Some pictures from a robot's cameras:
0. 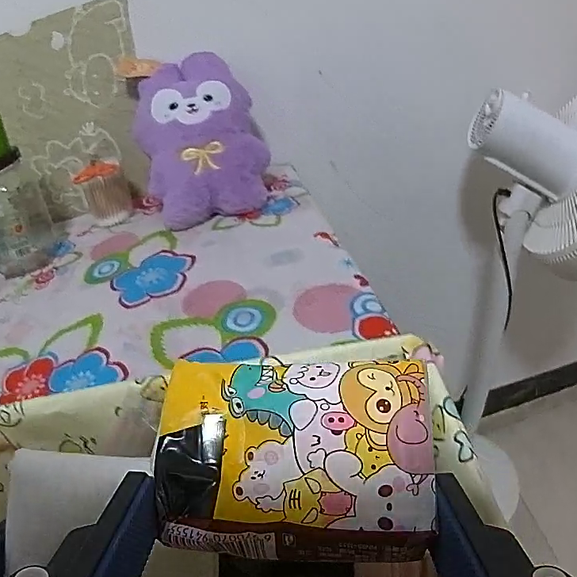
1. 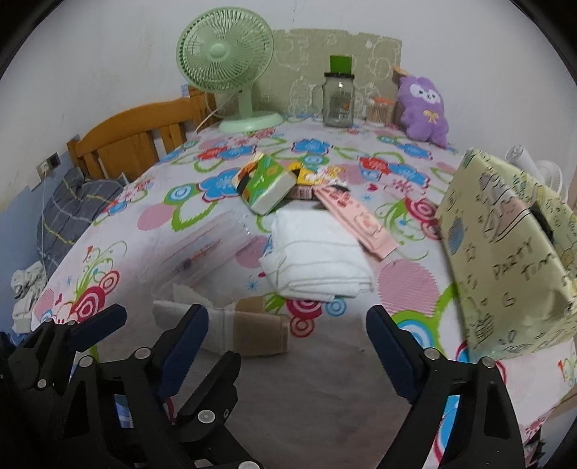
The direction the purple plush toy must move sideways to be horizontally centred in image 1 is left.
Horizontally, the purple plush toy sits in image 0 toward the left.
